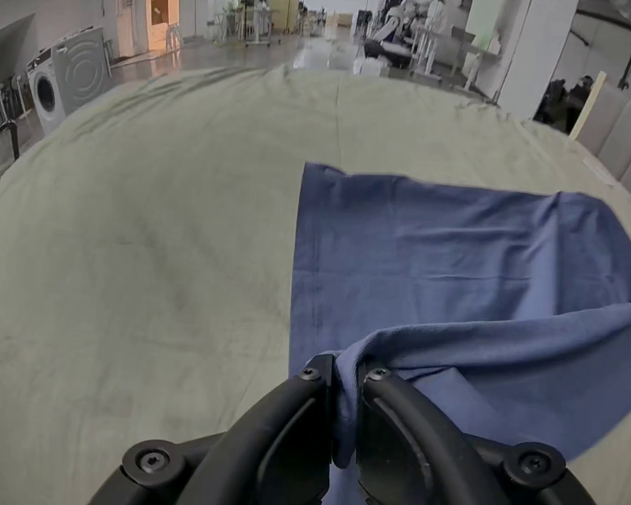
the point at x=372, y=150 distance from lens	33 cm
the point at x=476, y=112 distance from lens	55 cm
the point at x=289, y=221 distance from lens	23 cm
the point at x=470, y=312 distance from lens	17 cm
the point at x=419, y=166 distance from lens	31 cm
the point at x=382, y=64 distance from lens	234 cm
the point at x=450, y=365 depth	13 cm
the point at x=470, y=312 → the point at x=289, y=221 length	17 cm
